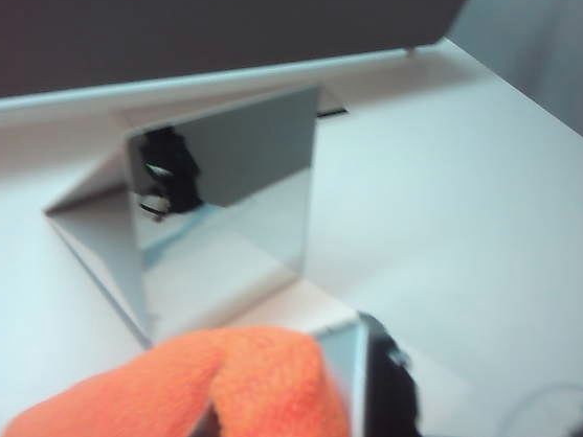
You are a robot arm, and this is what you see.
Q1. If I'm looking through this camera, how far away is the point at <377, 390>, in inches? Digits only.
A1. 5.3

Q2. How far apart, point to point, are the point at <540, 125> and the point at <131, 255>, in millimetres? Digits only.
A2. 916

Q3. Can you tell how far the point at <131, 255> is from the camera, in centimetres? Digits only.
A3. 50.6

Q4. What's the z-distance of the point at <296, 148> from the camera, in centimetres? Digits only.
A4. 45.3

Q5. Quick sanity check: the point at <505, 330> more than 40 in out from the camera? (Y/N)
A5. N

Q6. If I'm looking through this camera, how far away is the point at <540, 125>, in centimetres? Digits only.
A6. 103.7

